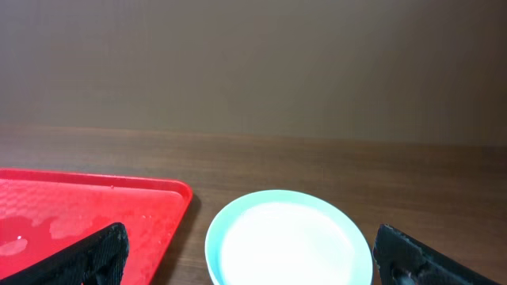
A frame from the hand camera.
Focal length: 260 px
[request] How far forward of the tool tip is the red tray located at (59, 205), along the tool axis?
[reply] Approx. 9.3 inches.
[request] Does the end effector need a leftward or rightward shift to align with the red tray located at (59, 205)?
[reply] Left.
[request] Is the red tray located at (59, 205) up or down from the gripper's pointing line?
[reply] Down.
